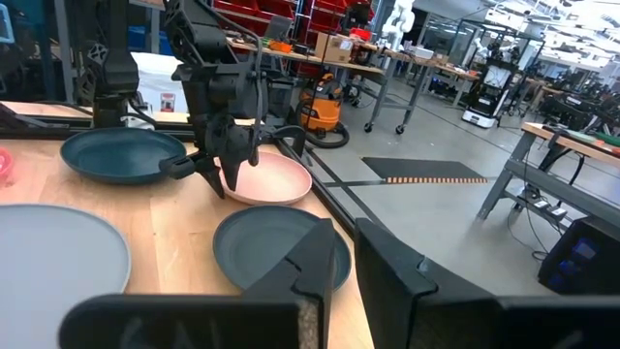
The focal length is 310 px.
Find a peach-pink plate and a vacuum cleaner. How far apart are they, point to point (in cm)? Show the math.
Peach-pink plate: at (274, 183), depth ≈ 61.7 cm
Vacuum cleaner: at (317, 114), depth ≈ 317.7 cm
Gap across the image ≈ 64.6 cm
Depth gap = 317.7 - 61.7 = 256.0 cm
Straight-line distance = sqrt(gap across the image^2 + depth gap^2) = sqrt(64.6^2 + 256.0^2) = 264.0 cm
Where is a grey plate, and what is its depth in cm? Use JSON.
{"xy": [65, 260], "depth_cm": 35.2}
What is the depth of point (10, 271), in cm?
32.6
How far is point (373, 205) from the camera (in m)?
2.31
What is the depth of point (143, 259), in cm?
38.5
